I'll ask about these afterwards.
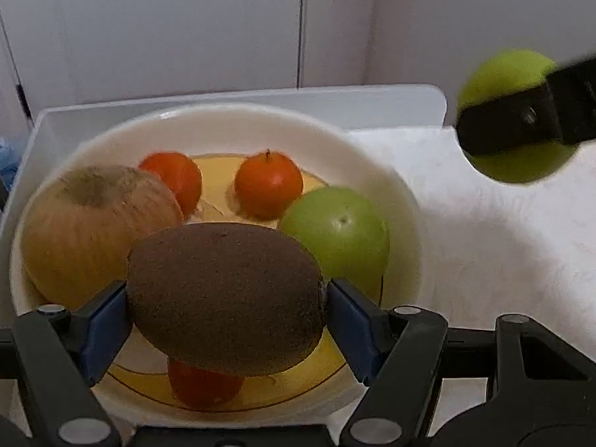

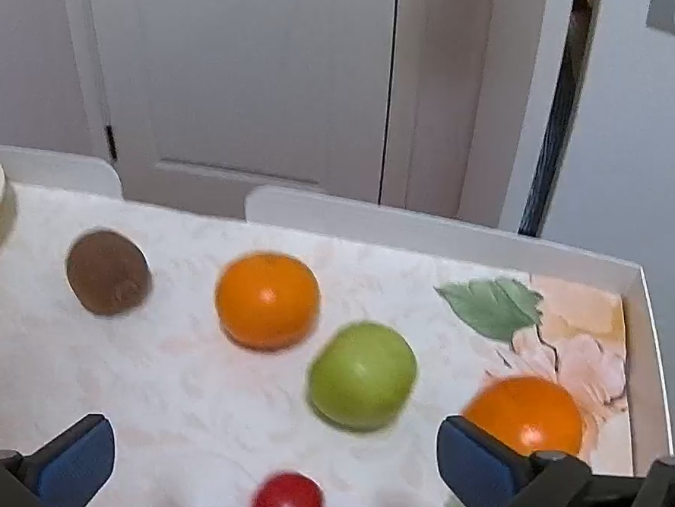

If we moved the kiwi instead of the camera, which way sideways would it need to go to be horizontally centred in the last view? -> Right.
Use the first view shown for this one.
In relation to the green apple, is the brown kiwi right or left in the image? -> Left.
